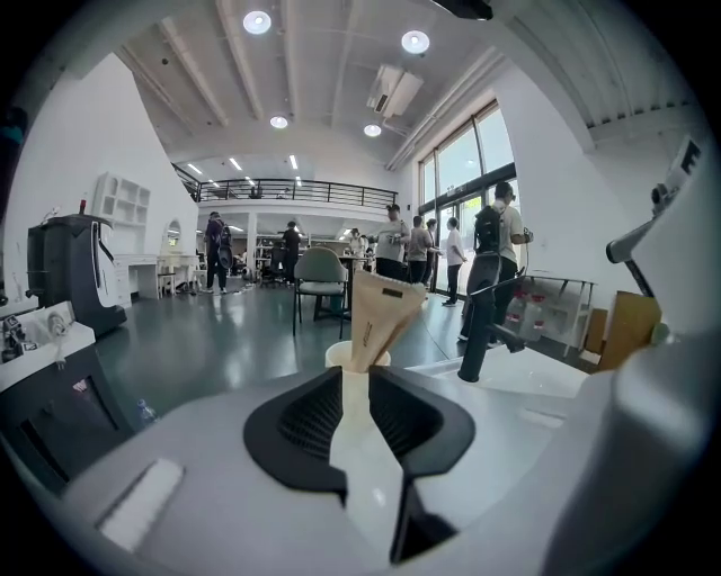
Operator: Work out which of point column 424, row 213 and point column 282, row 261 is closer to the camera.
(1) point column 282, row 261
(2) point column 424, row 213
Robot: (1)
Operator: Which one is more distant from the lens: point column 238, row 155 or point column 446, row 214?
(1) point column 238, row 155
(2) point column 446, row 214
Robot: (1)
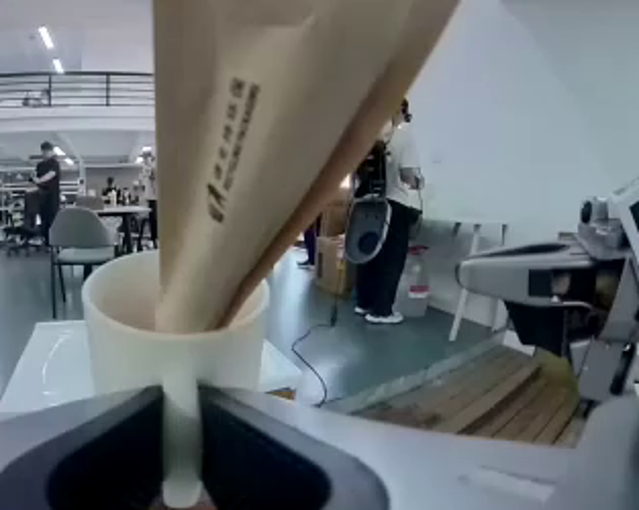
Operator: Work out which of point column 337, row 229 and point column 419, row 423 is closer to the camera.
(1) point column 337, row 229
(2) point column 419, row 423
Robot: (2)
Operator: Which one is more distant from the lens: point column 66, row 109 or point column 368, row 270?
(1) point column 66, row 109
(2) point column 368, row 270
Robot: (1)
